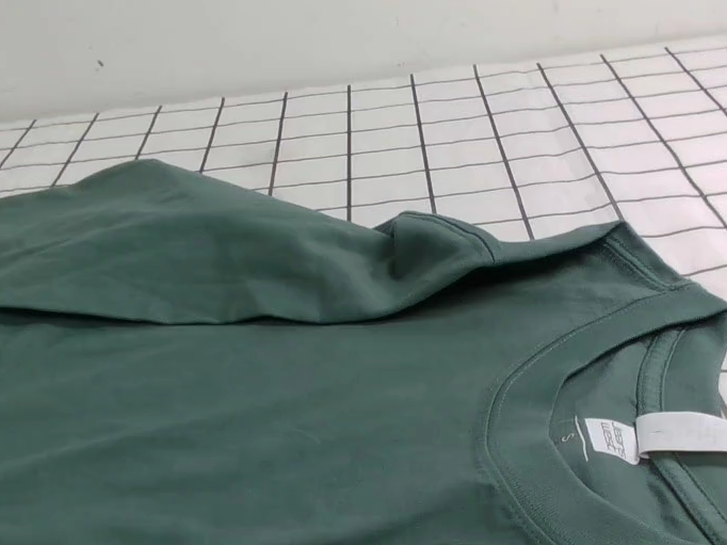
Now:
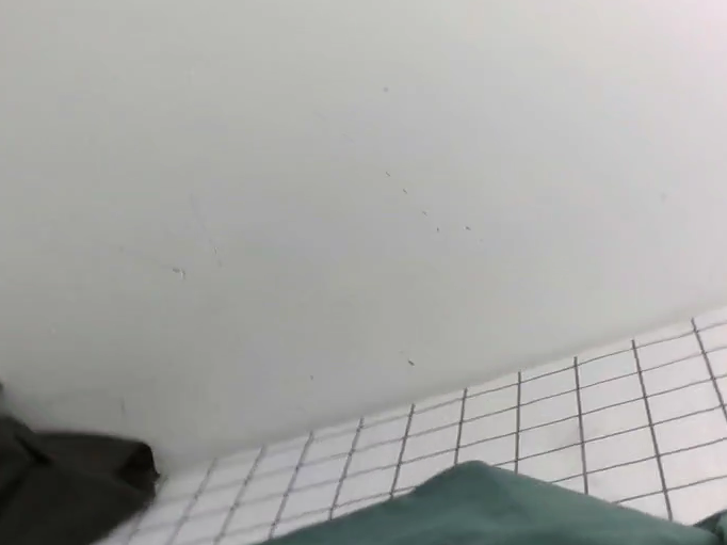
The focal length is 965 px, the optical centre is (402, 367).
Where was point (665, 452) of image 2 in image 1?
[357, 177]
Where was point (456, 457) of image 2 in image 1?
[134, 160]
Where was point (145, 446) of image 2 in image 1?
out of view
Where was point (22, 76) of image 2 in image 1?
out of view
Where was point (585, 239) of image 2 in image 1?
out of view
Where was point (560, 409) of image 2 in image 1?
[259, 132]
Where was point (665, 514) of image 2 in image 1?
[343, 219]
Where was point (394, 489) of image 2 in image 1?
[57, 182]
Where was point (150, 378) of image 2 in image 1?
out of view
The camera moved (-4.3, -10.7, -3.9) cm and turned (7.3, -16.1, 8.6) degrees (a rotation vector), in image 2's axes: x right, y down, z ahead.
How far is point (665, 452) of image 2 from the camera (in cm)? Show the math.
In image 1: (357, 177)
Lens distortion: small
With the camera's turn undone = (357, 177) rotated by (-7.3, 16.1, -8.6) degrees = (611, 288)
Parallax in y = 288 - 452 = -164 px
Pixels from centre = 288 - 367 = -79 px
Depth = (focal length × move down - pixels from centre × move ahead) / parallax = (965 × (-10.7) - (-79) × (-3.9)) / (-164) = (-10325.5 - 308.1) / (-164) = -10633.6 / (-164) = 64.8 cm
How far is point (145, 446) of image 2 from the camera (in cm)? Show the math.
In image 1: out of view, so can't triangulate
Estimated depth ≈ 88.9 cm
